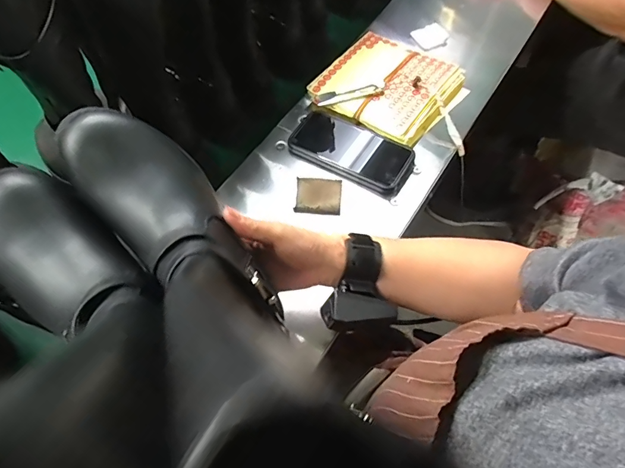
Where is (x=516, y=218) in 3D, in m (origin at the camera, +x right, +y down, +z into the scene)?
(0.641, -0.050, 1.327)

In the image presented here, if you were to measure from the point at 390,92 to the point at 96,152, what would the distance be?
16.82 inches

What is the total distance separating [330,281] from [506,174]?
3.571 feet

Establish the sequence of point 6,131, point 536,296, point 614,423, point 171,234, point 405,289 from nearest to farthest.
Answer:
point 614,423
point 171,234
point 536,296
point 405,289
point 6,131

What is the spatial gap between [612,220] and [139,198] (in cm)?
117.8

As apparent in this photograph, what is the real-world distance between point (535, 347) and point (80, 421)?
23.1 cm

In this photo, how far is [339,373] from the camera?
545 millimetres

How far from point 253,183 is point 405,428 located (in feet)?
2.221

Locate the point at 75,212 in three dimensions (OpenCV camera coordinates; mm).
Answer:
(-182, -16, 314)

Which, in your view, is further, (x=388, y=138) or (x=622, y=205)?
(x=622, y=205)

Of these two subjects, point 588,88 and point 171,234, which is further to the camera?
point 588,88

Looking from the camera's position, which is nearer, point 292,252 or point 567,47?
point 292,252

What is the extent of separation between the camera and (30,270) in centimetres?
29.5

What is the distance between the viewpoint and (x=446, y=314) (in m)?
0.418

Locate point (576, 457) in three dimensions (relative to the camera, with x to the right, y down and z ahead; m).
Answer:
(0.117, 0.099, 0.188)

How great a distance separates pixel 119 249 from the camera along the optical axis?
1.049 ft

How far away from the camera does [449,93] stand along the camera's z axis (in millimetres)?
629

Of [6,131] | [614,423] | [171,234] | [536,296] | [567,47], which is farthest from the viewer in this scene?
[567,47]

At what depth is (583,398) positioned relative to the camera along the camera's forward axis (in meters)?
0.207

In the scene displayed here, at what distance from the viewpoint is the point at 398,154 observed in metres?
0.573

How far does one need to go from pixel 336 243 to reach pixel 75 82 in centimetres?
30.2

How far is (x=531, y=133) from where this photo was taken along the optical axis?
112.6cm

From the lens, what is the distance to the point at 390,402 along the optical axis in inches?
10.46
